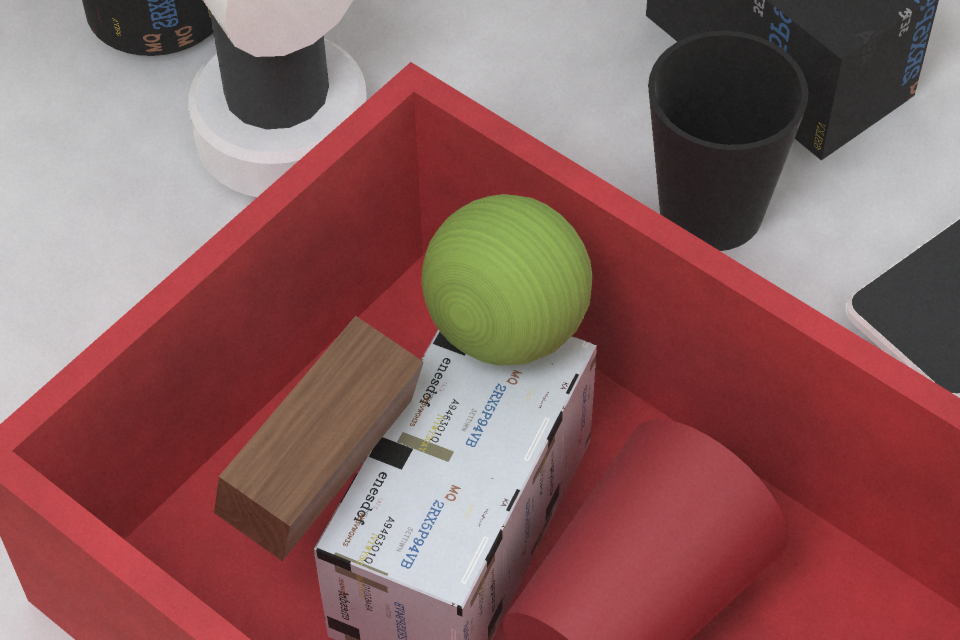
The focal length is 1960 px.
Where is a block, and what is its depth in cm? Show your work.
Position in the image: (317, 438)
Edge pixels: (240, 531), (393, 341)
Span in pixels = sqrt((393 - 240)^2 + (531 - 341)^2) = 244 px
Physical span ≈ 9.5 cm
Depth = focal length * physical span / span in pixels = 1960 * 9.5 / 244 = 76.3 cm
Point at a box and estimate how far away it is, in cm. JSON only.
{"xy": [456, 497], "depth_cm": 77.6}
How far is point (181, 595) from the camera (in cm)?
70.8
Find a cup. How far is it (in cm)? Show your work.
Position in the image: (728, 110)
Edge pixels: (650, 109), (785, 161)
Span in pixels = sqrt((785 - 650)^2 + (161 - 109)^2) = 145 px
Physical span ≈ 6.8 cm
Depth = focal length * physical span / span in pixels = 1960 * 6.8 / 145 = 91.9 cm
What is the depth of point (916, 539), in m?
0.818
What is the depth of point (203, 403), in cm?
84.7
